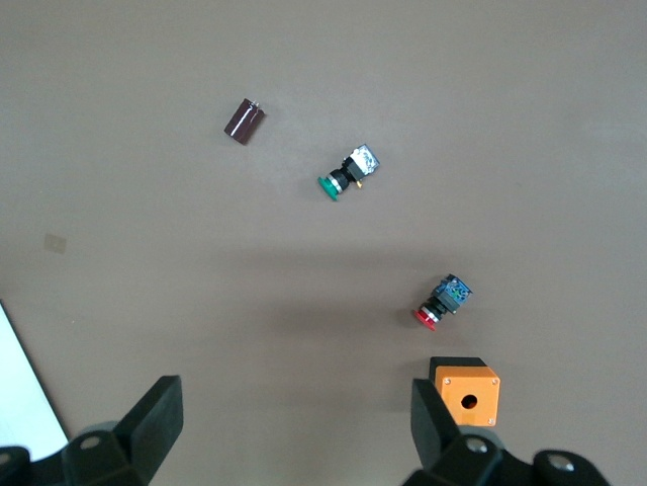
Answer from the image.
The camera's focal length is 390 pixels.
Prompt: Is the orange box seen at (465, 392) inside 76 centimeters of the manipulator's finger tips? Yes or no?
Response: yes

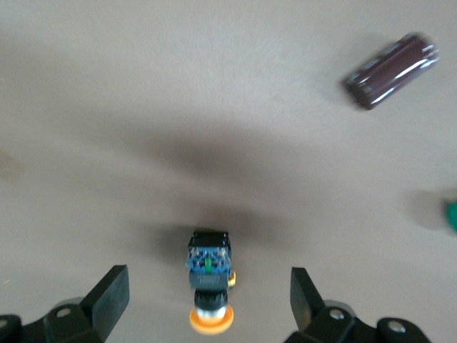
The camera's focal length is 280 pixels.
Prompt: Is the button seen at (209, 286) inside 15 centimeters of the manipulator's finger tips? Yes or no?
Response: yes

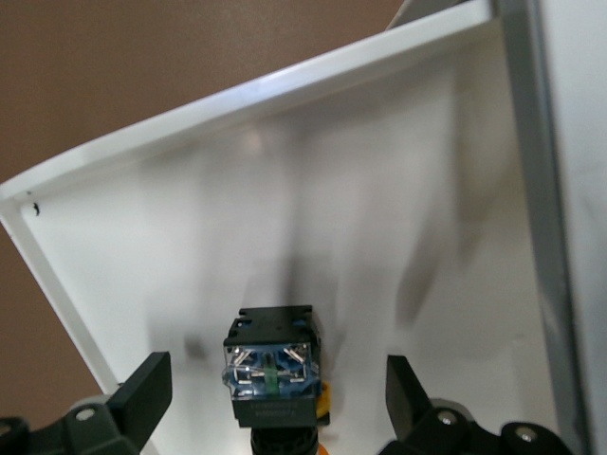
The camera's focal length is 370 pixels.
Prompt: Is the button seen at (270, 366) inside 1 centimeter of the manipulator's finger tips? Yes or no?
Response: no

